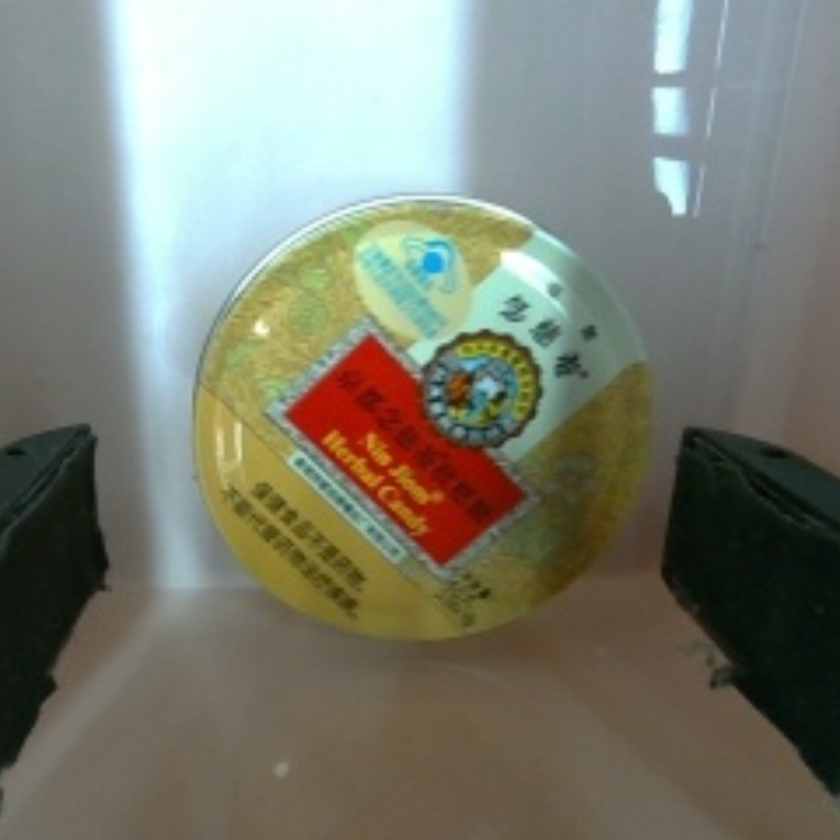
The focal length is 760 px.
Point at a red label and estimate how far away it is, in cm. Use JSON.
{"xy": [446, 495], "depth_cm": 11.5}
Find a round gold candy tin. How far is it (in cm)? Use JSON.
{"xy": [425, 376], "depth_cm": 11.0}
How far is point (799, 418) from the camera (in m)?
0.140
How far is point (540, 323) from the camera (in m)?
0.108
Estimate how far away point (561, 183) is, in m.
0.127
